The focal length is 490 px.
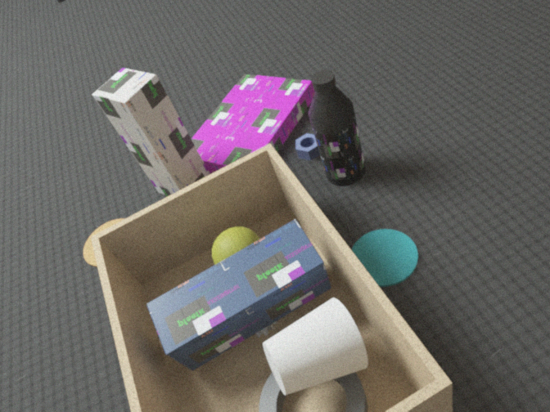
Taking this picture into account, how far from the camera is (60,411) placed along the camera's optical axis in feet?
2.031

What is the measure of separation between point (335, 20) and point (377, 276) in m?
0.663

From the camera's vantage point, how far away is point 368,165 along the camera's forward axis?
2.447 ft

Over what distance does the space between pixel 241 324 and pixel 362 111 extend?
44.7 centimetres

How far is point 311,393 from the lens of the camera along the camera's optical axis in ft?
1.775

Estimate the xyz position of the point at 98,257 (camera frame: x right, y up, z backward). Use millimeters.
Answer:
(-214, -63, -603)

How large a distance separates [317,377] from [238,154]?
42.0 cm

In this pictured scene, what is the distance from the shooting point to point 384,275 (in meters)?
0.609

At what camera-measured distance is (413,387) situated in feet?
1.686

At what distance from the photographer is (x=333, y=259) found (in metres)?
0.590

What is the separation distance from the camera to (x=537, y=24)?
2.813 ft

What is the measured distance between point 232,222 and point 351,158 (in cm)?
19.4

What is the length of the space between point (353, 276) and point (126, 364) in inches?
9.77

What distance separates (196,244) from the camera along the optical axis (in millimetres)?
704

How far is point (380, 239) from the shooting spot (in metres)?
0.647

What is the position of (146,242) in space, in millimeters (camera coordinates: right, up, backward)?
(-171, -49, -664)

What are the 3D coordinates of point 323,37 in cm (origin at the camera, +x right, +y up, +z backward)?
(10.3, 35.5, -102.0)

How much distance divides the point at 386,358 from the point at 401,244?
156mm
